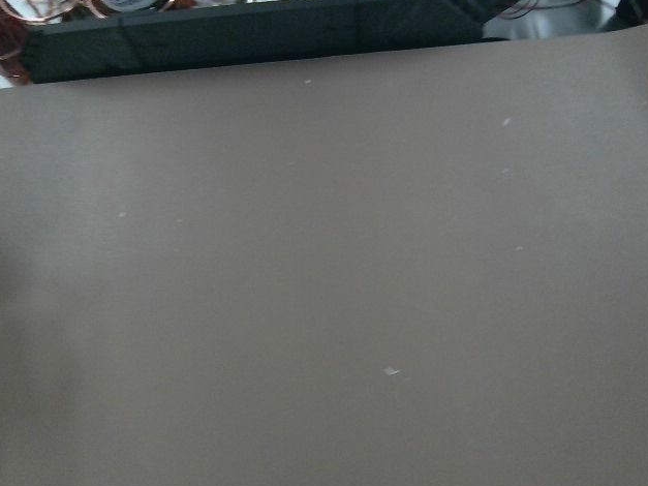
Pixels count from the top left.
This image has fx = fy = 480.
Q1. How far from the camera would you say pixel [1, 394] is? I need it in centimeters. No need to be exact.
A1. 36 centimeters

Q2. I want to know how far pixel [427, 266] is from the camera. I need it in centimeters. No need to be exact.
A2. 35 centimeters

Q3. Say the depth of pixel [204, 436]. I need it in centimeters. No need to be exact.
A3. 34 centimeters

Q4. So how far away from us is pixel [187, 278] in this picture? I need it in centimeters. No need to be exact.
A4. 37 centimeters

Q5. Guess how far pixel [366, 101] is from the lens. I need it in centimeters. No need to be exact.
A5. 39 centimeters

Q6. Depth to pixel [379, 120], please. I need it in centimeters. No need to be exact.
A6. 38 centimeters

Q7. how far away is pixel [359, 280] from the camera in this shot
I need it in centimeters. No need to be exact.
A7. 35 centimeters

